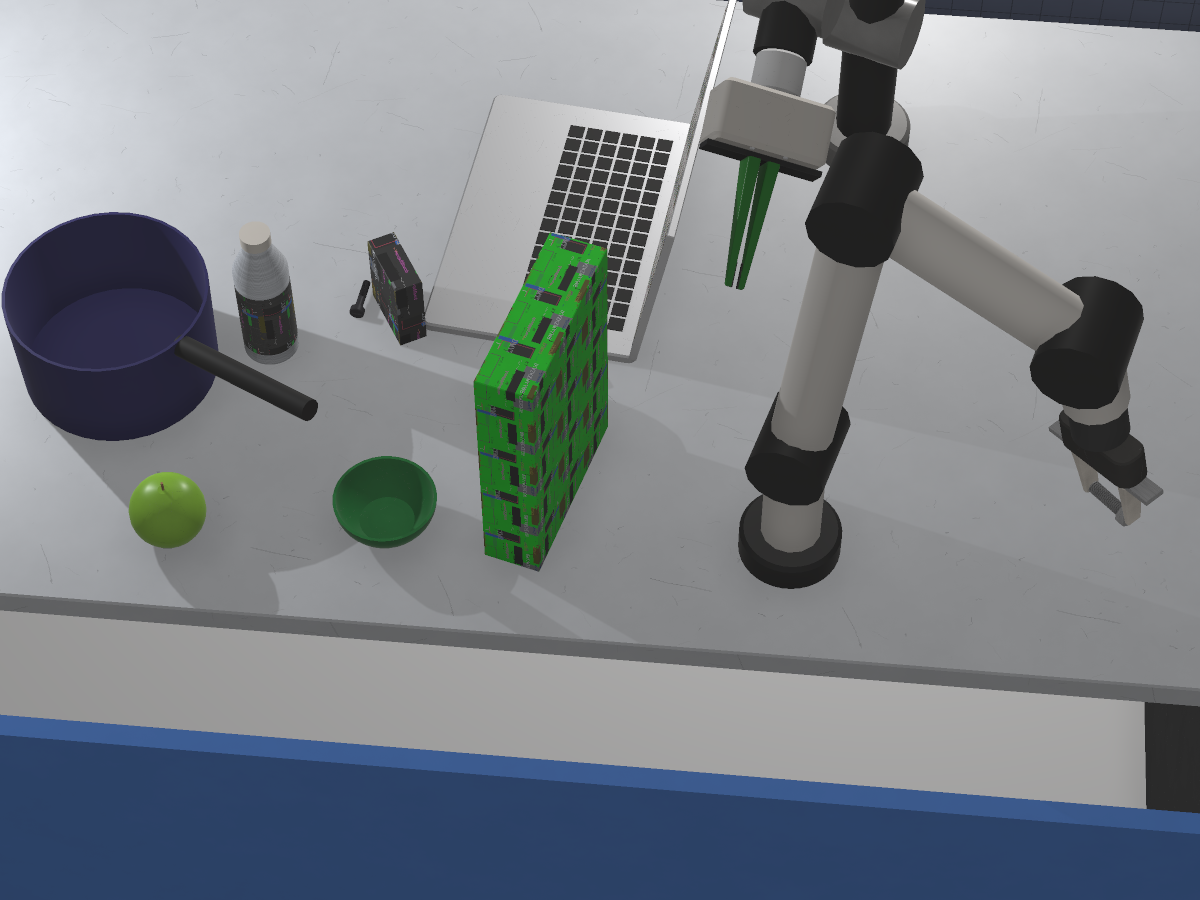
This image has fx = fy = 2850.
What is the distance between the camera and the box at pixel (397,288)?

2.80 meters

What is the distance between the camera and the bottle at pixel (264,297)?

2.76 meters

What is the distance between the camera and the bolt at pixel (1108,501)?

2.47 meters

